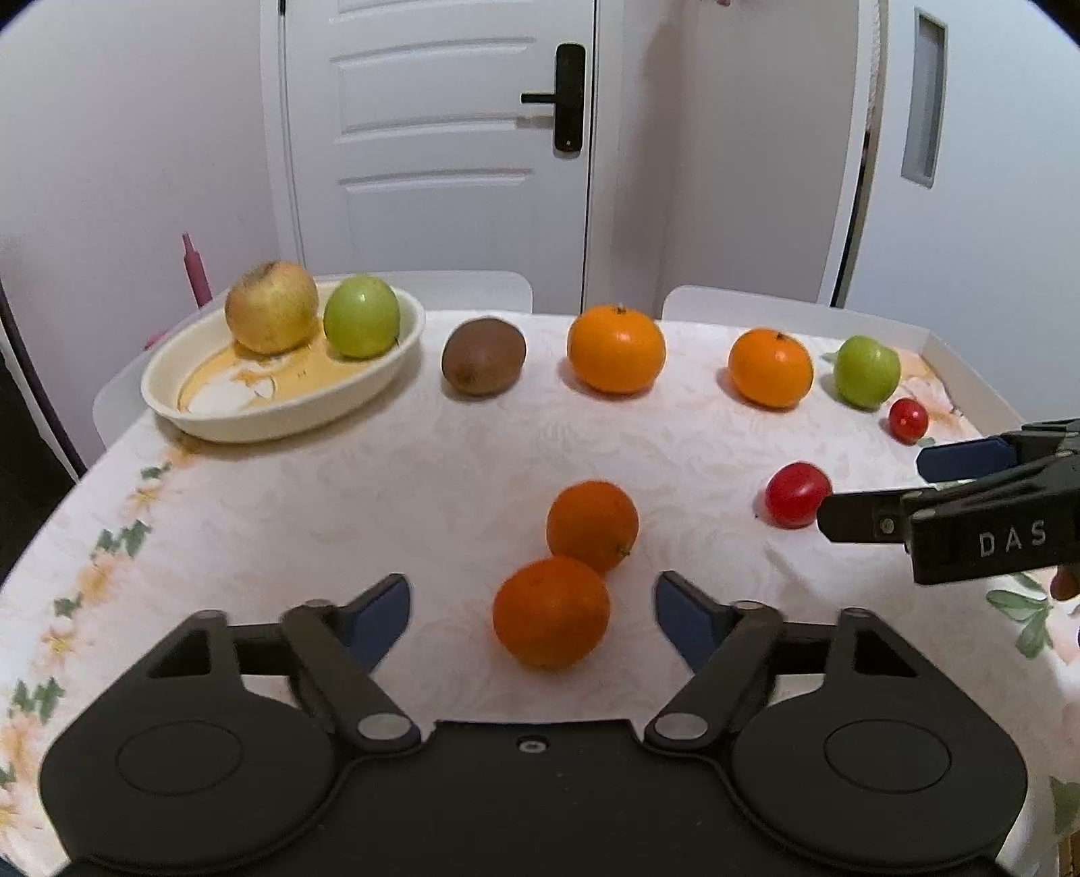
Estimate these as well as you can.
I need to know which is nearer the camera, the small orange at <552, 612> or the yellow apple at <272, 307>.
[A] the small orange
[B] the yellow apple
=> [A] the small orange
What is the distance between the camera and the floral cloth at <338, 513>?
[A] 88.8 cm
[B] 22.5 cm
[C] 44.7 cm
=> [B] 22.5 cm
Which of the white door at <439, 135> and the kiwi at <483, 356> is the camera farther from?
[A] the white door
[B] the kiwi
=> [A] the white door
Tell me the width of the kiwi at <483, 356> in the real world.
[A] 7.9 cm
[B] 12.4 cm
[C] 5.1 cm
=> [C] 5.1 cm
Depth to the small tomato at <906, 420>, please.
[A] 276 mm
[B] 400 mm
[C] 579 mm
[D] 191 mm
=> [A] 276 mm
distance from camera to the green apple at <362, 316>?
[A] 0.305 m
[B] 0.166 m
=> [A] 0.305 m
